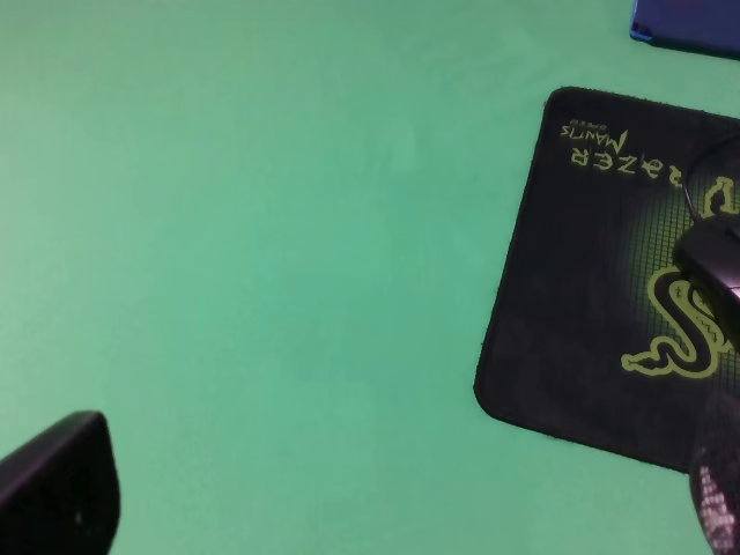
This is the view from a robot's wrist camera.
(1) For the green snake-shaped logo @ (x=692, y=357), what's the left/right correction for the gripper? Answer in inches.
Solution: right 6.5 inches
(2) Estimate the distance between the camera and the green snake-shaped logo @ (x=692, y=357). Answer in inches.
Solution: 14.8 inches
